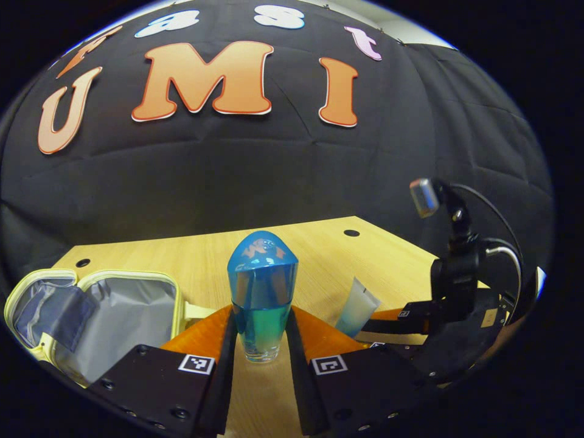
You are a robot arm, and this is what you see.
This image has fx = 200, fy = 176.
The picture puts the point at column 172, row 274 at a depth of 38.1 cm.
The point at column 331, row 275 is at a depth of 42.0 cm.
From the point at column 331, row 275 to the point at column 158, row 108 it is 66.0 cm.
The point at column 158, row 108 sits 35.1 cm from the camera.
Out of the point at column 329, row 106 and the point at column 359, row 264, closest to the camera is the point at column 359, row 264.
